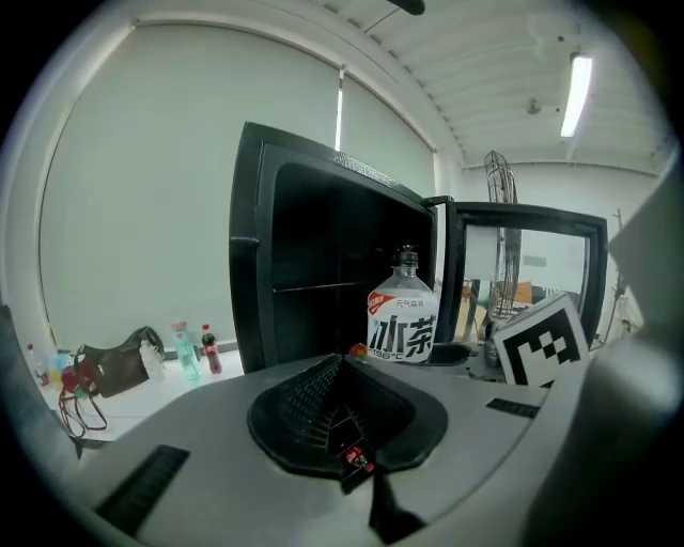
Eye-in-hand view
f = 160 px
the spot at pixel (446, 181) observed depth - 1.9 m
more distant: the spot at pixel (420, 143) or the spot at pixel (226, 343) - the spot at pixel (420, 143)
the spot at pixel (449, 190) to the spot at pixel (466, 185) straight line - 1.0 m
